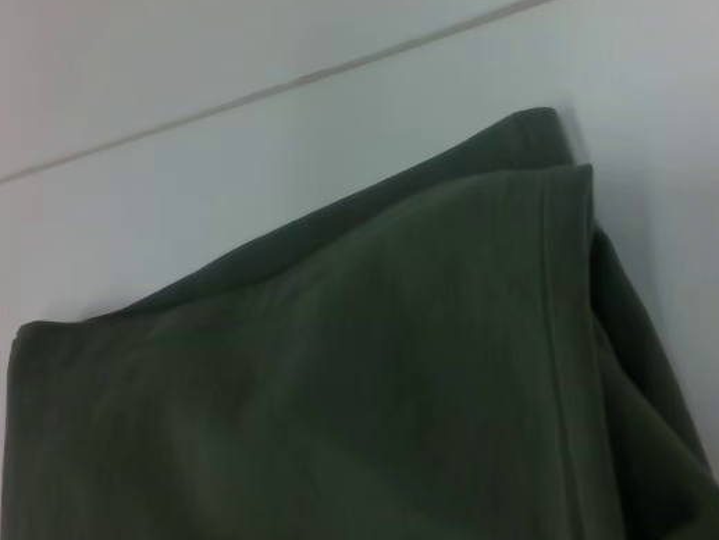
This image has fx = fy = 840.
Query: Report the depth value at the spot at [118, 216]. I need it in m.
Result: ~0.39 meters
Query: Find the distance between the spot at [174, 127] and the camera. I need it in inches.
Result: ~15 inches
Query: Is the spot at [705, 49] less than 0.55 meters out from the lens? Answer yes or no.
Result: yes
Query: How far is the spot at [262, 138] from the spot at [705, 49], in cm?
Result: ~18 centimeters
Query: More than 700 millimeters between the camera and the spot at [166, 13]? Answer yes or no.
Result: no
